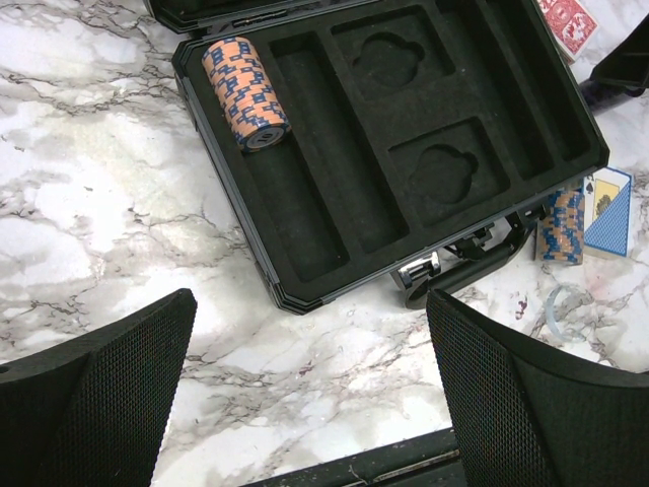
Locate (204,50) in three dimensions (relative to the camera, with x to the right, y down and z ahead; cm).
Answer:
(-8.8, -14.1, 28.1)

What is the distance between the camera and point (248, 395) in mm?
310

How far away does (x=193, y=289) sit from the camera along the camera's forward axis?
0.308 meters

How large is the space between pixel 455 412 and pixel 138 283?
0.842 feet

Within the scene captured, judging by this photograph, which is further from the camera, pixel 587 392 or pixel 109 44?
pixel 109 44

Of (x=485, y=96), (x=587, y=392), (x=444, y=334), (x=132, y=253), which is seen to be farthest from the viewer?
(x=485, y=96)

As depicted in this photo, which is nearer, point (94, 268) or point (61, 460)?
point (61, 460)

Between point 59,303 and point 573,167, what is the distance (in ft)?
1.415

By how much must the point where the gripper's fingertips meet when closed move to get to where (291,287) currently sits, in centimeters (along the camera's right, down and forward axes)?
(-1.8, 0.8, 12.1)

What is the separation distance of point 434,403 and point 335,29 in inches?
12.84

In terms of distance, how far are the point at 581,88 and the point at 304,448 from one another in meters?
0.433

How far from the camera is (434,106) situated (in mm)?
320

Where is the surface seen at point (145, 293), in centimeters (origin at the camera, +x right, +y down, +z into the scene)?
(-13.8, 3.4, 29.9)

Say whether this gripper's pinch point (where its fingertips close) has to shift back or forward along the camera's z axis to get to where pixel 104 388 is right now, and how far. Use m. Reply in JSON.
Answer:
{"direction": "back", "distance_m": 0.060}

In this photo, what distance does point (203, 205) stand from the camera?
0.318 m

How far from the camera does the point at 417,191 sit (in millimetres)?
328

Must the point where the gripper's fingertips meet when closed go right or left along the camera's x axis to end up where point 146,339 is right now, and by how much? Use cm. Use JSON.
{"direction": "left", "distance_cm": 4.4}

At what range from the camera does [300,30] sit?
0.990 feet

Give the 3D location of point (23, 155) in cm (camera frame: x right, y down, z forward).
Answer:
(-22.3, -6.8, 28.8)

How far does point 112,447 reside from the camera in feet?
0.303

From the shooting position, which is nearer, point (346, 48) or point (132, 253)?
point (132, 253)

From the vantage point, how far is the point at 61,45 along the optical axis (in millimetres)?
305

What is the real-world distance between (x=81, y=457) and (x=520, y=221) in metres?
0.335

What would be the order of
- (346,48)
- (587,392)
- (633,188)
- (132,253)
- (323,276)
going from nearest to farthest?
(587,392), (323,276), (132,253), (346,48), (633,188)

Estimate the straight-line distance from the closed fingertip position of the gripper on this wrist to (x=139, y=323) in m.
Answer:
0.061

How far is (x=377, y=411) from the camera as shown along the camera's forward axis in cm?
33.6

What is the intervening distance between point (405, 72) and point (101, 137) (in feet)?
0.833
